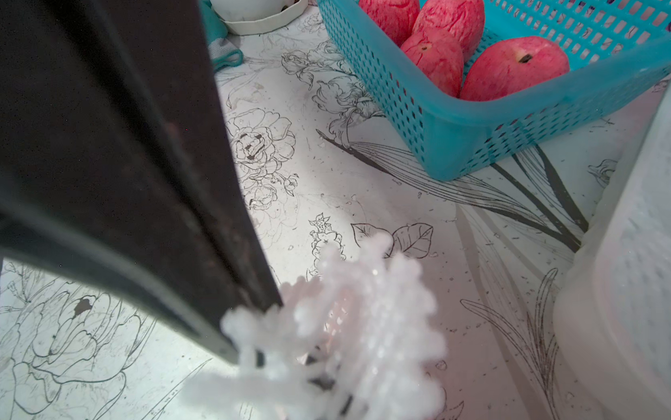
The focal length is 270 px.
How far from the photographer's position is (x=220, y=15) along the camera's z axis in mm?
413

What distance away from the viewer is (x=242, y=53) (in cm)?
38.0

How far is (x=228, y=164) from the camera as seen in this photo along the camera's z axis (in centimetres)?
4.9

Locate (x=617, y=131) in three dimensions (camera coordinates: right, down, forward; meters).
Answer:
(0.252, -0.066, 0.251)

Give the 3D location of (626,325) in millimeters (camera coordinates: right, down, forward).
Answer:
(146, 54, 142)

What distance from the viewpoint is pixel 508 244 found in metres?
0.21

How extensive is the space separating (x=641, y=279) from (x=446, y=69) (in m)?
0.18

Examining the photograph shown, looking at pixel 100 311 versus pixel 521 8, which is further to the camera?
pixel 521 8

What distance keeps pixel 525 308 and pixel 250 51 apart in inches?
16.91

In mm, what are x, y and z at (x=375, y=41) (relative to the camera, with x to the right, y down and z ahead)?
(26, -104, 181)

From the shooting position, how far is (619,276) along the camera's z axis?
14.6 cm

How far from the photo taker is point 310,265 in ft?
0.72

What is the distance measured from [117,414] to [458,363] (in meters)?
0.23

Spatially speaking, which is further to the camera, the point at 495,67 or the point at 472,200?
the point at 472,200

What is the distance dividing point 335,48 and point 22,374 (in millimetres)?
436

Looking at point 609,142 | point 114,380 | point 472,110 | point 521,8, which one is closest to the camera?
point 472,110

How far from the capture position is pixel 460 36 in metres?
0.27

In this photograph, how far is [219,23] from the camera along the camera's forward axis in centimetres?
39.5

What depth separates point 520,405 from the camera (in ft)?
0.53

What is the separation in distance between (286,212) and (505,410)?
19.8 centimetres

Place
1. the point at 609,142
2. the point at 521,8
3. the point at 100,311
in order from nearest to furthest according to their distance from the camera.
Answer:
1. the point at 100,311
2. the point at 609,142
3. the point at 521,8

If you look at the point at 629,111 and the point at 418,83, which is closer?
the point at 418,83

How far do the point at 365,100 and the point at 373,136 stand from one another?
5.5 centimetres
